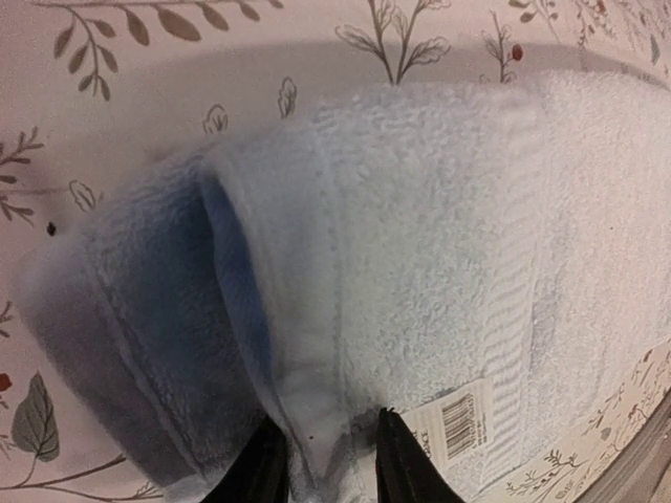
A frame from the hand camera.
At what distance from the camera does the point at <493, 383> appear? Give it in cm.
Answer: 10.4 cm
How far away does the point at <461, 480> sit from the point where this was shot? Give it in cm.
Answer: 10.9 cm
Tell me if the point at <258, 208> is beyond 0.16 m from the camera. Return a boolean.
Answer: False
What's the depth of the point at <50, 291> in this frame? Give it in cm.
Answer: 6.9 cm
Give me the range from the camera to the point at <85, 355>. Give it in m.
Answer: 0.073 m
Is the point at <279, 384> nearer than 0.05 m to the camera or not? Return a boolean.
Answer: False
